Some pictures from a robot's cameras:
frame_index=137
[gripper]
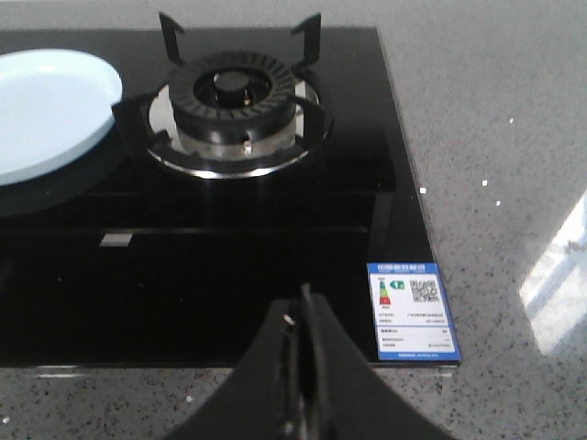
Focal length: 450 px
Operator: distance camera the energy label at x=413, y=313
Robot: 0.278 m.
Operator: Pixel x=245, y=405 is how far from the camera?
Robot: That's 0.070 m.
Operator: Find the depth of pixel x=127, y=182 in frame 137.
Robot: That's 0.359 m.
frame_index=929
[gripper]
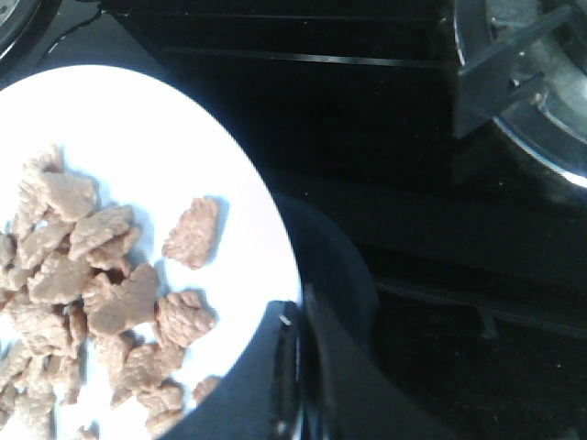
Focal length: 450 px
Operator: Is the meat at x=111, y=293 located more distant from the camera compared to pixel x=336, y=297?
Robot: No.
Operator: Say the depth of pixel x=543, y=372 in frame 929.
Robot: Roughly 0.164 m.
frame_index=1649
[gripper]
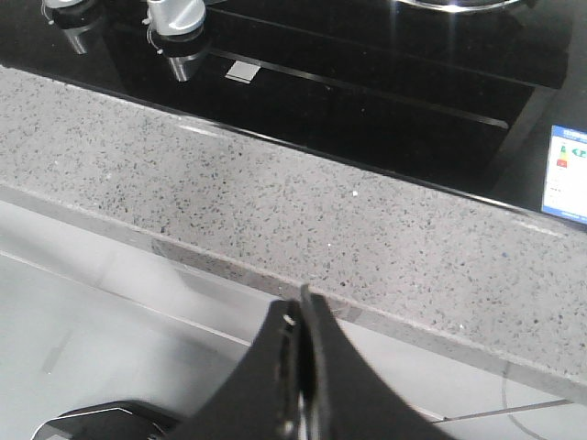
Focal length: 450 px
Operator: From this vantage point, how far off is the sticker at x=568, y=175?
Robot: It's 0.278 m away.
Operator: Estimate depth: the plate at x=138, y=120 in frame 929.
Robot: I'd say 0.132 m.
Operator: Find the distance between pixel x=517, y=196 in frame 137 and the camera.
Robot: Maybe 0.354 m.
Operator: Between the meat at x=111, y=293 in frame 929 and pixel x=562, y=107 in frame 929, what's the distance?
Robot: Approximately 0.177 m.
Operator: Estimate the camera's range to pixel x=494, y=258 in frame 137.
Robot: I'd estimate 0.314 m.
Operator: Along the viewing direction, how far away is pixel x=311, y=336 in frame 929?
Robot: That's 0.093 m.
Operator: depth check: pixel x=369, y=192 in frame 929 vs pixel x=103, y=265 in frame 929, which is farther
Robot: Pixel x=369, y=192 in frame 929 is further.
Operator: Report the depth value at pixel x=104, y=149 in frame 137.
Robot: 0.386 m, roughly.
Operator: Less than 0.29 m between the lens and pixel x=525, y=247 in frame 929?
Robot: Yes.
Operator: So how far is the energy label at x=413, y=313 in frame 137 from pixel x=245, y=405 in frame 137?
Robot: Around 0.226 m, point to point.
